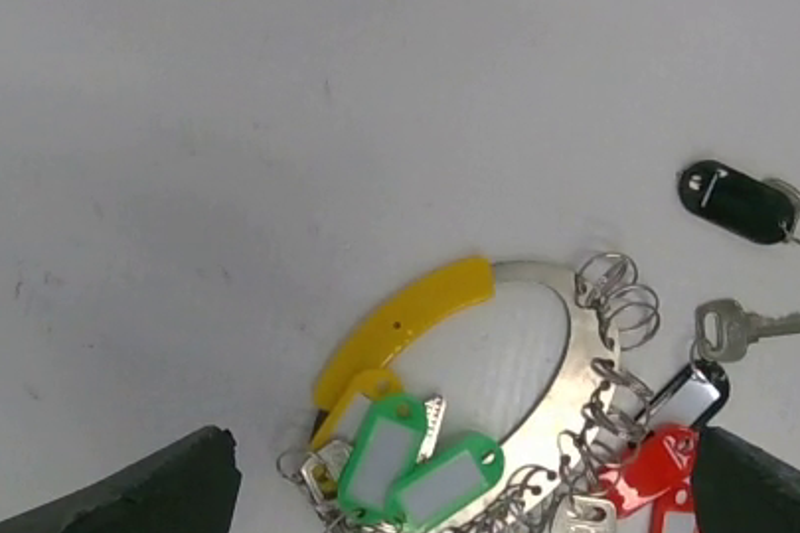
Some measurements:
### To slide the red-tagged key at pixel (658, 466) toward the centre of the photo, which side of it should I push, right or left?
right

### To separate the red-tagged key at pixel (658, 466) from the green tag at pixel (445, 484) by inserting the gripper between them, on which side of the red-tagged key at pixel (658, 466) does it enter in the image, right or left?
left

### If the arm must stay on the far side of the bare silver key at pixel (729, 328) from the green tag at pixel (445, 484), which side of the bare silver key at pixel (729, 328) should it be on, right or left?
right

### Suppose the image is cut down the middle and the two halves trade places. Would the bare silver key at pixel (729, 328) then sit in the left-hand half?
yes

